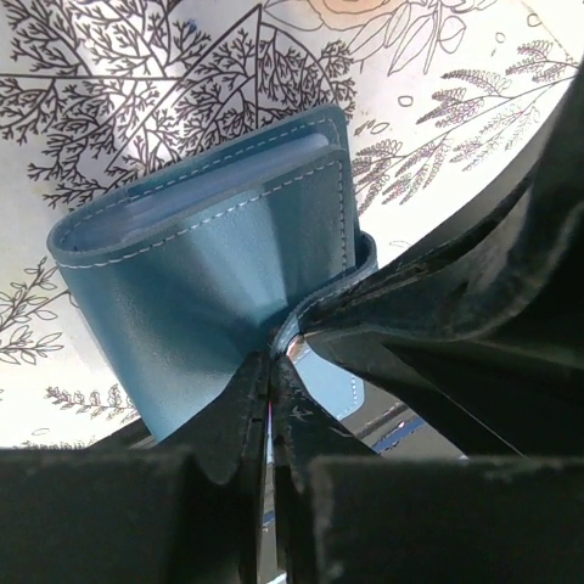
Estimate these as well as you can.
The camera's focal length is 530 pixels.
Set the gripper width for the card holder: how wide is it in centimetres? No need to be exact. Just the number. 7
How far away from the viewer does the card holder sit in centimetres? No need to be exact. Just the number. 12
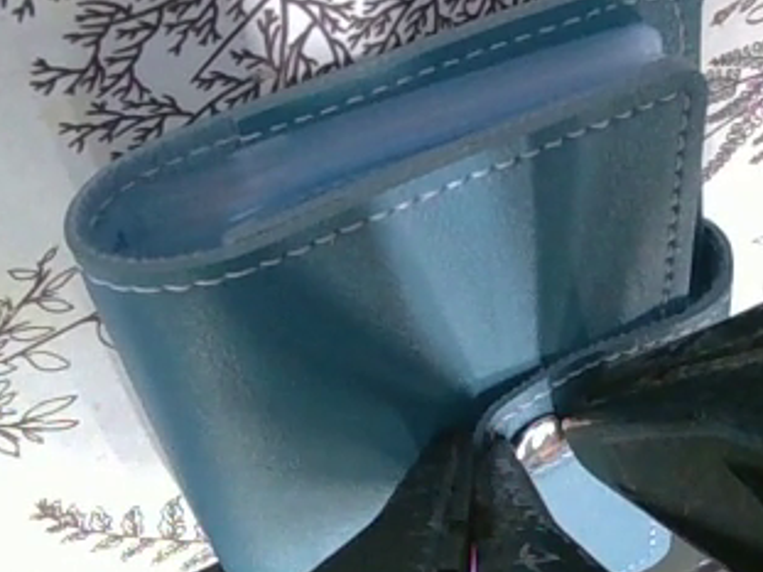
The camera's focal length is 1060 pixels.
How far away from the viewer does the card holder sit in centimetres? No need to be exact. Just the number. 11
